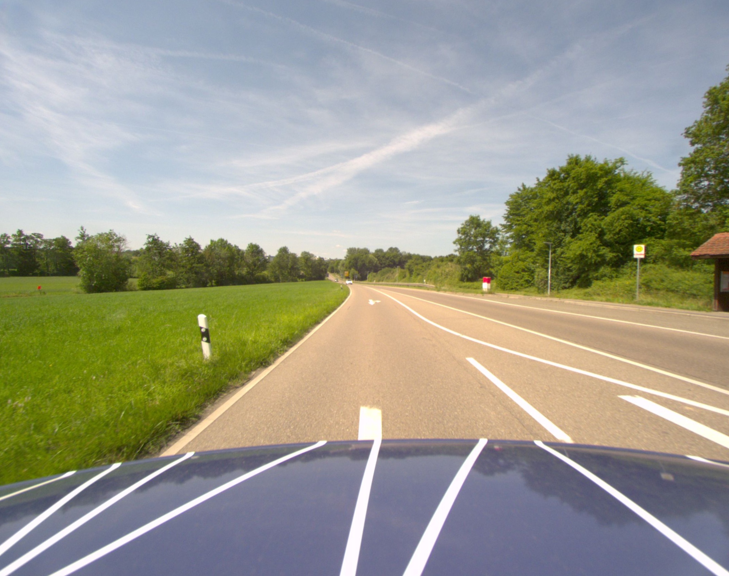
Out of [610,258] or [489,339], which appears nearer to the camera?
[489,339]

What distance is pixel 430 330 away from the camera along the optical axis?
988cm

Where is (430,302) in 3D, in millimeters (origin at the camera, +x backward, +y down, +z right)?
(-20299, 970, 4402)

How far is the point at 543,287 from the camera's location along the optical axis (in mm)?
25297

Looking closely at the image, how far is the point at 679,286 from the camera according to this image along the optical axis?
14641mm

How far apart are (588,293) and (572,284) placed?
2665 mm

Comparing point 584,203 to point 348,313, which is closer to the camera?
point 348,313

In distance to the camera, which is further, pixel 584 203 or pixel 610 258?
pixel 584 203

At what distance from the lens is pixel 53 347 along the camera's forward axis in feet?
25.4

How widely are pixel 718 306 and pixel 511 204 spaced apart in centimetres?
2281

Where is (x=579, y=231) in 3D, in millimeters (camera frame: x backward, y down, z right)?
(-25948, -4859, 18596)

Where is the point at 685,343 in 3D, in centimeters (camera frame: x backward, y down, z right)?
(-688, 129, 744)

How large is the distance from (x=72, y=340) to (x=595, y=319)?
53.8 ft

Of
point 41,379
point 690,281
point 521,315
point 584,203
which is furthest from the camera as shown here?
point 584,203

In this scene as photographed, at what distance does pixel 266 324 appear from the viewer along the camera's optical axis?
426 inches

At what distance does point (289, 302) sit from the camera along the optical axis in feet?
73.5

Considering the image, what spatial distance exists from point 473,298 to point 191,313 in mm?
17854

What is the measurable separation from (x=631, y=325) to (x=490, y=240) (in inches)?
1141

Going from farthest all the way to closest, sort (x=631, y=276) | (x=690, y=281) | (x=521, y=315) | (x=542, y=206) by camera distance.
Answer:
(x=542, y=206), (x=631, y=276), (x=690, y=281), (x=521, y=315)

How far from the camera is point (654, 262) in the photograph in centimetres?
1837

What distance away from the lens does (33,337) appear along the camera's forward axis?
900 cm

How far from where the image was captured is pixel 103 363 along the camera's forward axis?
20.5 ft

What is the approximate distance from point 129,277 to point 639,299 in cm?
9357
